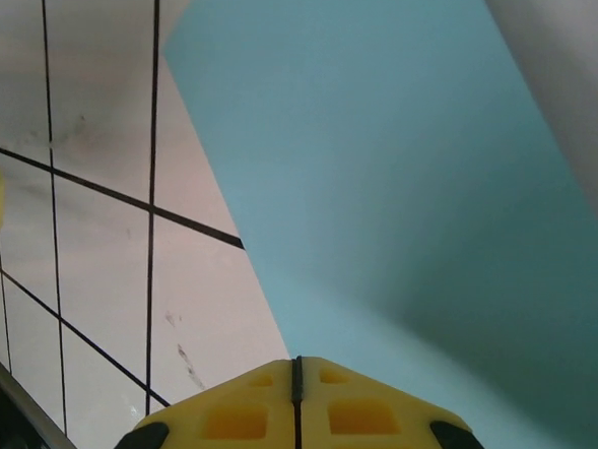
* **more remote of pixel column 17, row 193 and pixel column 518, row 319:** Pixel column 17, row 193
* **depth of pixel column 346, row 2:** 12 centimeters
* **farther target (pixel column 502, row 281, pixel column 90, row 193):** Pixel column 90, row 193
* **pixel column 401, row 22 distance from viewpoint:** 11 centimeters
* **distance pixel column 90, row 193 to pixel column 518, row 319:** 21 centimeters
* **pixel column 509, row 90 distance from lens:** 10 centimeters
